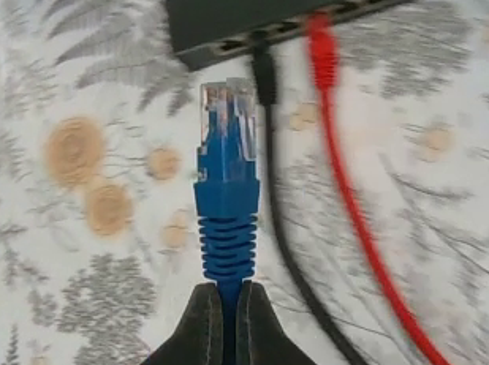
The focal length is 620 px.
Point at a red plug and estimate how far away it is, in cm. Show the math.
Position in the image: (322, 38)
Edges: (317, 13), (328, 89)
Apparent span = √((328 - 317)² + (89 - 13)²) = 77 px
Real span ≈ 3.6 cm
Depth = focal length · real span / apparent span = 620 · 3.6 / 77 = 29.0 cm
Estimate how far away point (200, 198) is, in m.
0.137
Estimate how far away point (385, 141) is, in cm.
28.4
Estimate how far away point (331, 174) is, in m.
0.290
